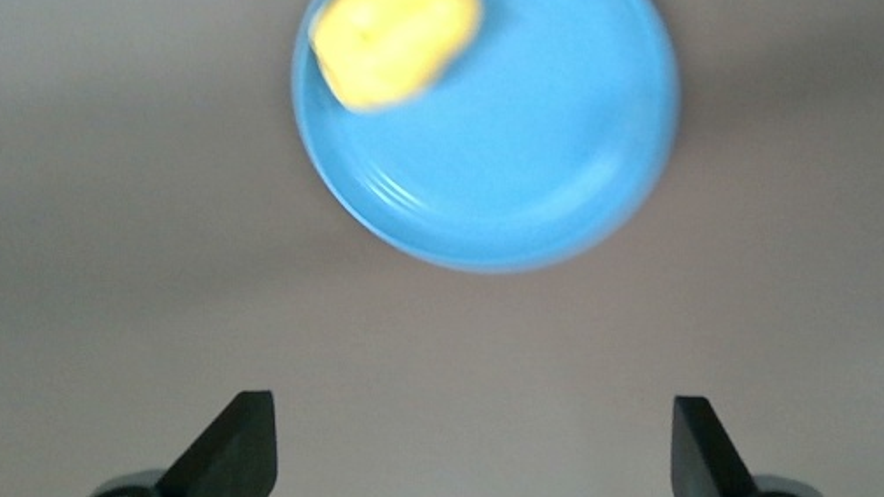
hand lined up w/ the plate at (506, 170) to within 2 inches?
yep

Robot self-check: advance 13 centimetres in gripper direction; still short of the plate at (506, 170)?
yep

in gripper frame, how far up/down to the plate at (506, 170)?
up 1.2 inches

